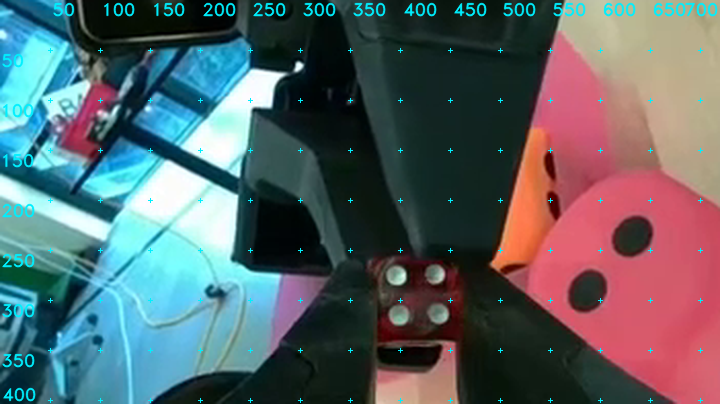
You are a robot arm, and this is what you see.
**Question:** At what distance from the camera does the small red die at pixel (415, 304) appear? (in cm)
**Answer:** approximately 10.9 cm

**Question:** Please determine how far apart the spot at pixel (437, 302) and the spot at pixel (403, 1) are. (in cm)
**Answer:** approximately 5.2 cm

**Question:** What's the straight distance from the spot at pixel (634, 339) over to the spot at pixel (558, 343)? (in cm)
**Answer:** approximately 20.1 cm

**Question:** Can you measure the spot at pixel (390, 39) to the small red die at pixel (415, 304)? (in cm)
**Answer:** approximately 4.5 cm

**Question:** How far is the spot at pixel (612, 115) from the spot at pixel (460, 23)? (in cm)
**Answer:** approximately 35.6 cm

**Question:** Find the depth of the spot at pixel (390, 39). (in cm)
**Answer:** approximately 11.4 cm

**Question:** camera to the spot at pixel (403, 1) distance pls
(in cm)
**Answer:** approximately 11.6 cm

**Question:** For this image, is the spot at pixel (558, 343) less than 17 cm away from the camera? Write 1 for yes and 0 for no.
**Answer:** 1

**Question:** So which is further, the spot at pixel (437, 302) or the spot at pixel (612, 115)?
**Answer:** the spot at pixel (612, 115)

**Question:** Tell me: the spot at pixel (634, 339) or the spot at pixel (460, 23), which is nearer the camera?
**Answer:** the spot at pixel (460, 23)

